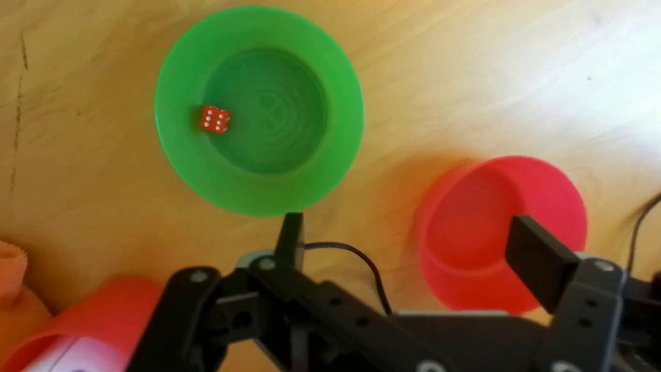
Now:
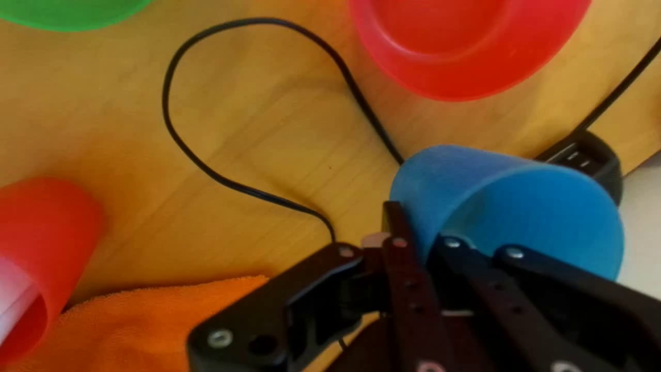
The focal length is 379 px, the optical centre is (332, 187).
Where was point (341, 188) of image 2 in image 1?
hidden
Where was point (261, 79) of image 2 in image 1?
[331, 250]
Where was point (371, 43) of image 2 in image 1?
[422, 260]
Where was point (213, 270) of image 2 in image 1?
out of view
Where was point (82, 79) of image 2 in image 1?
[205, 217]
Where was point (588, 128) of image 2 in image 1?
hidden
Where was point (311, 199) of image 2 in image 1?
hidden
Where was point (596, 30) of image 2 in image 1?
hidden
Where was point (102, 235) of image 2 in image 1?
hidden
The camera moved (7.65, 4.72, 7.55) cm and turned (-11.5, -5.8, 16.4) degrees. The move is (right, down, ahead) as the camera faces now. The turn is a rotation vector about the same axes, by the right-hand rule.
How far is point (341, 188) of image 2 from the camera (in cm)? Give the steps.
In image 1: hidden, so can't triangulate
Depth by eye ≈ 25.9 cm
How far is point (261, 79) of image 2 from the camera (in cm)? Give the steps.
In image 1: (331, 250)
Lens distortion: small
With the camera's turn undone = (331, 250) rotated by (11.5, 5.8, -16.4) degrees = (376, 167)
Shift in x = 376 - 261 = 115 px
Pixels from centre = 376 - 332 = 44 px
Depth = (focal length · move right - pixels from centre · move ahead) / shift = (379 · 7.65 - 44 · 7.55) / 115 = (2899.35 - 332.2) / 115 = 2567.15 / 115 = 22.3 cm
